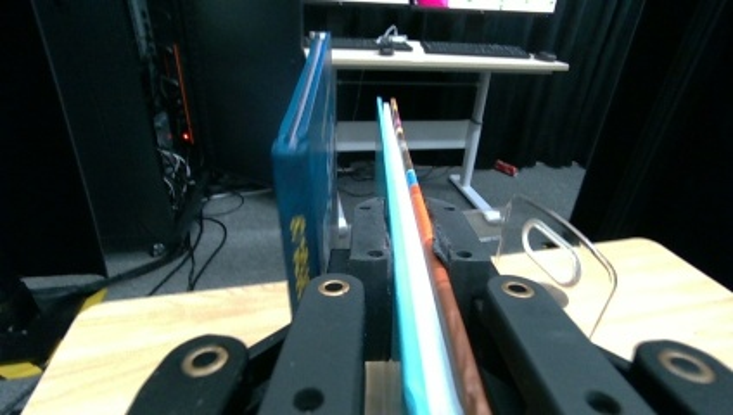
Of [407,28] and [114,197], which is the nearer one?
[114,197]

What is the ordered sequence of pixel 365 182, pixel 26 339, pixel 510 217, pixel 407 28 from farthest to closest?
1. pixel 365 182
2. pixel 407 28
3. pixel 26 339
4. pixel 510 217

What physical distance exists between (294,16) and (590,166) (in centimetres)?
122.9

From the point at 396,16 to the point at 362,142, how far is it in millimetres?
627

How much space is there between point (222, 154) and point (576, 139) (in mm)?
2169

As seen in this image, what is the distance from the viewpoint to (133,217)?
1380 millimetres

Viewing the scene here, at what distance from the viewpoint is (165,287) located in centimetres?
133.7

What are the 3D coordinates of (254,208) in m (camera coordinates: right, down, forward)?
(-0.552, 0.000, 1.837)

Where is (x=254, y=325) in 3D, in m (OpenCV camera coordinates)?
(-0.124, 0.129, 0.411)

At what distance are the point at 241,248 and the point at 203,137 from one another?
25.07 inches

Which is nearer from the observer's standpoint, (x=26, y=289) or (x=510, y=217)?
(x=510, y=217)

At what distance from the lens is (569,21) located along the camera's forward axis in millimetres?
2035

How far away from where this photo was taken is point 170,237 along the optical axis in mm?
1452

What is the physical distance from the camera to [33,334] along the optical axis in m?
1.094

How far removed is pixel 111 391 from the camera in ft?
1.107

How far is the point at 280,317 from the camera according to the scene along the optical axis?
0.424 metres

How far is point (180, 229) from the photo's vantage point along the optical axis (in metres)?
1.507
